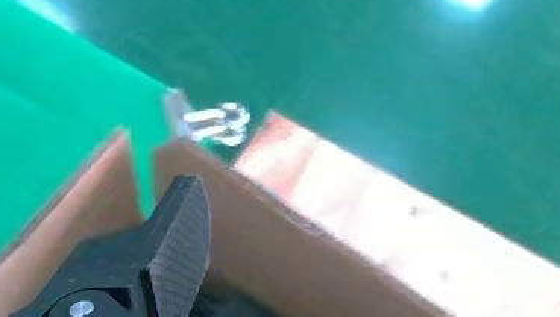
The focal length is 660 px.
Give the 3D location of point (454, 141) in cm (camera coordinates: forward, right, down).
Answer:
(52.2, 14.2, -1.3)

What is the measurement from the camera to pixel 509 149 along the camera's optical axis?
0.52 meters

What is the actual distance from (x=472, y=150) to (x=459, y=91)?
53mm

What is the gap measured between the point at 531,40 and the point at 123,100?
34.4cm

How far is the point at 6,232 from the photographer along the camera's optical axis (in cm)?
48.9

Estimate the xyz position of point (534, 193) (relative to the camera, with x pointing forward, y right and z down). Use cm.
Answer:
(51.0, 20.5, 2.8)

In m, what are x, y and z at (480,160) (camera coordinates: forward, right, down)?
(0.517, 0.162, 0.001)

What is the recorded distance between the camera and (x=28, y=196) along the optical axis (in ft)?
1.63

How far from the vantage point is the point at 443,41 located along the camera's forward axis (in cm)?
55.2

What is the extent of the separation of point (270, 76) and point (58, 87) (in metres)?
0.16

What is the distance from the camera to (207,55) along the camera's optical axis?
535 mm

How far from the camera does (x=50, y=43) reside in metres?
0.53

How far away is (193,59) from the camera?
533 mm

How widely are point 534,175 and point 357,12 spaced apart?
7.89 inches

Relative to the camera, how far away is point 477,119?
1.737 feet

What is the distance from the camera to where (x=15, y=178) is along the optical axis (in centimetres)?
50.1
